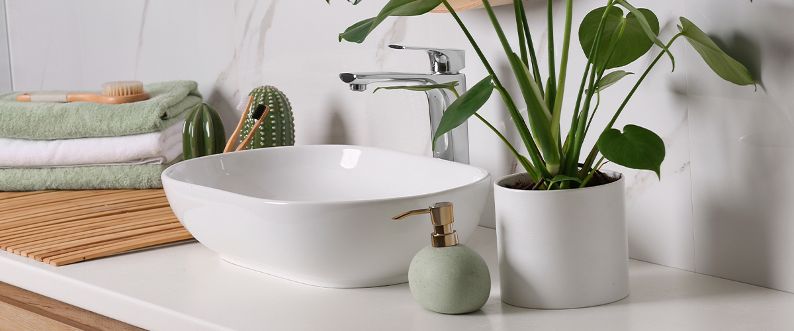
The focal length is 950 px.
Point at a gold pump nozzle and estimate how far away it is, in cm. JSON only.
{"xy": [438, 223], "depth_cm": 111.5}
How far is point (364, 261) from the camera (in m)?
1.21
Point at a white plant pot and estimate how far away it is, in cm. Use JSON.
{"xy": [562, 244], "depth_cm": 110.6}
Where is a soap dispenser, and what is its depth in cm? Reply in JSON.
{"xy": [447, 268], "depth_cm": 109.5}
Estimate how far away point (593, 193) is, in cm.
110.2
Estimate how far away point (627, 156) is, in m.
1.00
